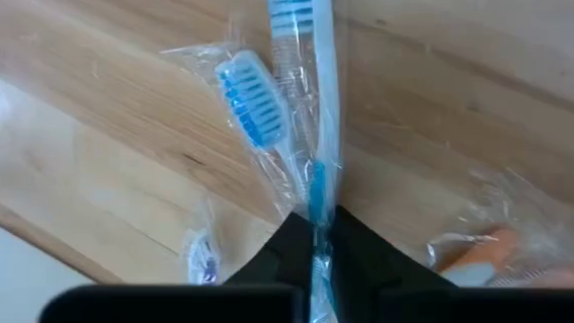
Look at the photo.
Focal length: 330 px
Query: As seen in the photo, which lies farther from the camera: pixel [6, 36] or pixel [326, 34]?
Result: Pixel [6, 36]
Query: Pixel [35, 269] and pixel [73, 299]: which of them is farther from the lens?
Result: Pixel [35, 269]
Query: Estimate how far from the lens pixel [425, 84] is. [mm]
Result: 88 millimeters
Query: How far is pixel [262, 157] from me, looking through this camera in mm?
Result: 113 millimeters
